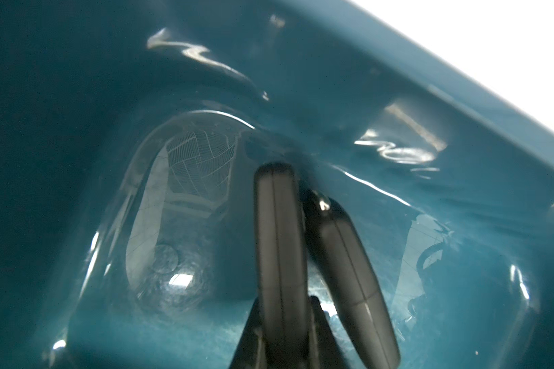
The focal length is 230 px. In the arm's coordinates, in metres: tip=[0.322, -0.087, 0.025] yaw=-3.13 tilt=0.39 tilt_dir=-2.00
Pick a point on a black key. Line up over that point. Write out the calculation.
Black key: at (279, 254)
Going straight down, the gripper lands at: (286, 306)
Error right in the image ≈ -0.007 m
Error up in the image ≈ 0.033 m
Image right, in the arm's axes = (cos(yaw), sin(yaw)) = (cos(-3.13), sin(-3.13)) = (-1.000, -0.012)
Image up, in the arm's axes = (-sin(yaw), cos(yaw)) = (0.012, -1.000)
Move = error right × image right + error up × image up = -0.007 × (-1.000, -0.012) + 0.033 × (0.012, -1.000) = (0.007, -0.033) m
Goal = tip + move = (0.322, -0.087) + (0.007, -0.033) = (0.329, -0.120) m
Distance to move = √(0.007² + (-0.033)²) = 0.034 m
Already lined up (within 0.02 m)? 0.034 ≥ 0.02, so no
